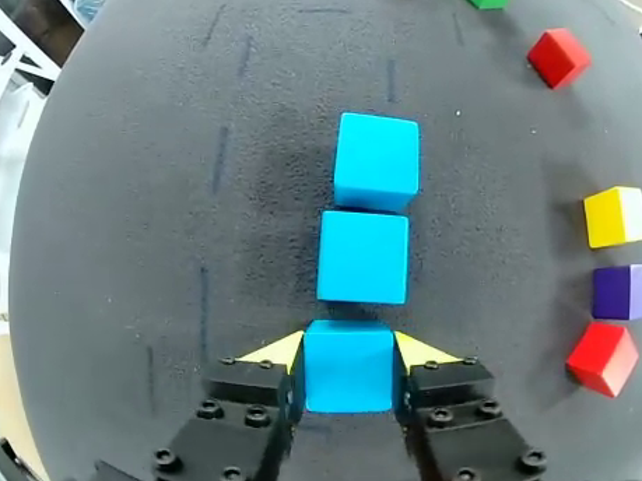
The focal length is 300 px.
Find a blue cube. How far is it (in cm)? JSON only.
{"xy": [376, 162], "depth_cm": 10.3}
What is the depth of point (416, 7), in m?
0.157
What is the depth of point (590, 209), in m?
0.129
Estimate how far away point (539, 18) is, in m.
0.165
